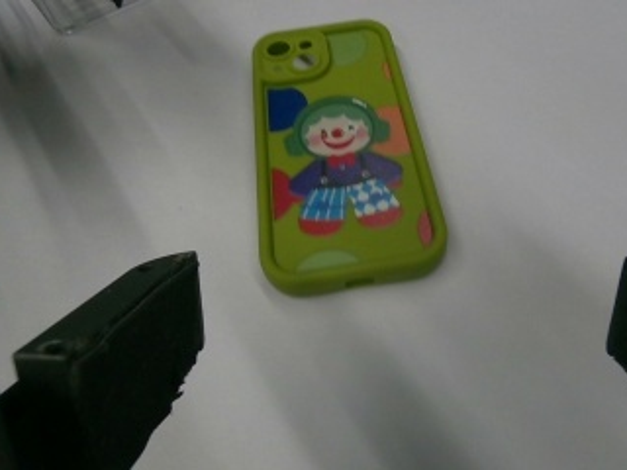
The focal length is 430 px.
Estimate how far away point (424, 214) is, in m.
0.174
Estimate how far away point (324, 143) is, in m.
0.195
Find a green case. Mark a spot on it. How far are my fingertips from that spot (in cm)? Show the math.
Where the fingertips would meet: pixel (396, 260), depth ≈ 11.2 cm
Green case: pixel (351, 226), depth ≈ 17.3 cm
Ahead = object depth − fingertip depth = 17.3 − 11.2 = 6.1 cm
Right of the fingertips ≈ -1.3 cm
Down from the fingertips ≈ -1.0 cm
Distance = √(ahead² + right² + down²) = √(6.1² + (-1.3)² + (-1.0)²) = 6.3 cm
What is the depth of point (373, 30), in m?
0.230
